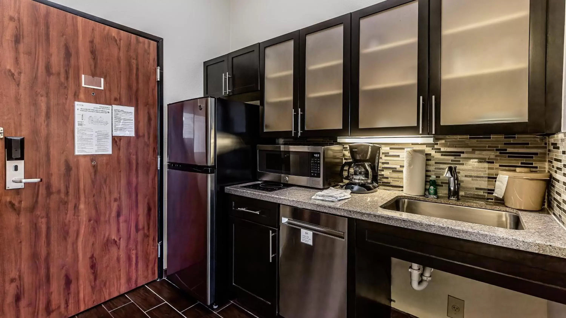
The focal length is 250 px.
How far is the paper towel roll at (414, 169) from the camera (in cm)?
167.7
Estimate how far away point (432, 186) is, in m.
1.664
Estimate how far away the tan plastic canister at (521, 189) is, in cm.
129.3
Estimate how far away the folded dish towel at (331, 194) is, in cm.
156.0
